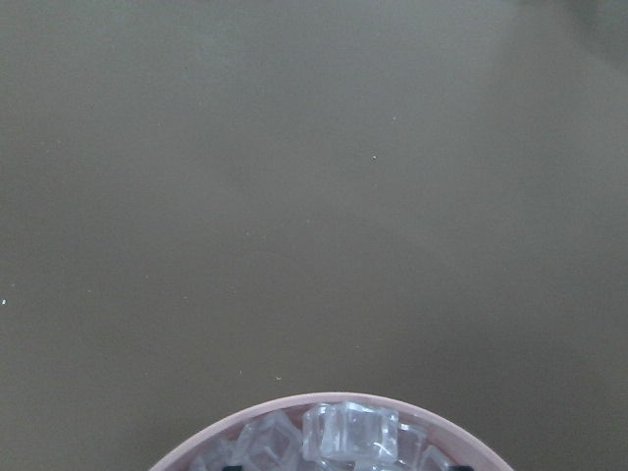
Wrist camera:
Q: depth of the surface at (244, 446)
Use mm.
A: 177 mm.
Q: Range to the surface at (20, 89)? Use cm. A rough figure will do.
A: 29 cm.
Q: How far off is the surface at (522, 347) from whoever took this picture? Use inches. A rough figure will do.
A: 11 in.
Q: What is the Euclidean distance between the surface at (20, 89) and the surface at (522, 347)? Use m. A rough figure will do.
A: 0.36 m.
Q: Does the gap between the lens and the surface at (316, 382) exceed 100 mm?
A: Yep.
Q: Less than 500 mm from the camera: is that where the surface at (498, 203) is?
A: Yep.
